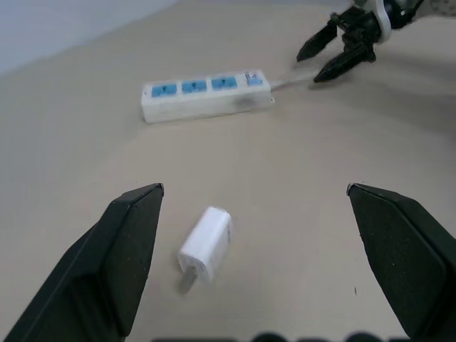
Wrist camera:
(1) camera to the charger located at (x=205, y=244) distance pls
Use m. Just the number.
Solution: 0.195
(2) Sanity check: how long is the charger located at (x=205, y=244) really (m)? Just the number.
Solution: 0.068
